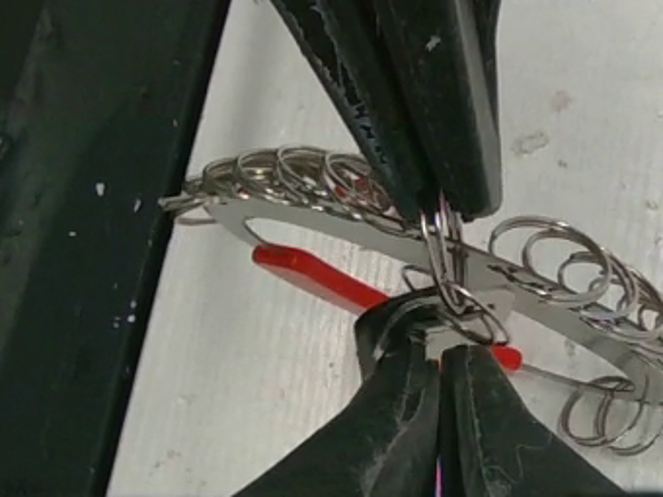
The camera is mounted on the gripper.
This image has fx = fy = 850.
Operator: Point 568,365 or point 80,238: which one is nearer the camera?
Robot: The closer one is point 568,365.
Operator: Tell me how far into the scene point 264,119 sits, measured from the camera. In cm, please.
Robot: Its depth is about 28.2 cm.
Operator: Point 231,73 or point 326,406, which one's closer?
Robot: Point 326,406 is in front.
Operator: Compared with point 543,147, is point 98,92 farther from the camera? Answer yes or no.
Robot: yes
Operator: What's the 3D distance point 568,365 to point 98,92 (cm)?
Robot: About 18.0 cm.
